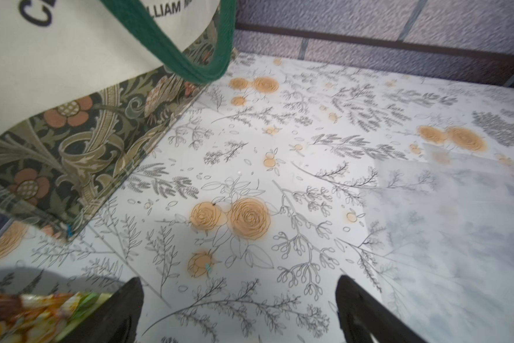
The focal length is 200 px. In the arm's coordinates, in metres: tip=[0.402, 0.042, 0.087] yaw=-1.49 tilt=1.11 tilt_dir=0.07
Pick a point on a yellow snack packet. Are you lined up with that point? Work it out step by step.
Yellow snack packet: at (15, 315)
Where the gripper would land if lowered vertically: (235, 301)
Error right in the image: about -0.148 m
Error up in the image: about -0.009 m
Image right, in the arm's axes = (cos(yaw), sin(yaw)) = (cos(-1.49), sin(-1.49)) = (0.081, -0.997)
Image up, in the arm's axes = (-sin(yaw), cos(yaw)) = (0.997, 0.081)
Move = error right * image right + error up * image up = -0.148 * (0.081, -0.997) + (-0.009) * (0.997, 0.081) = (-0.021, 0.147) m
Goal = tip + move = (0.402, 0.042) + (-0.021, 0.147) = (0.381, 0.189) m
Length of the move = sqrt((-0.021)^2 + 0.147^2) = 0.148 m
Lined up (within 0.02 m)? 0.148 >= 0.02, so no
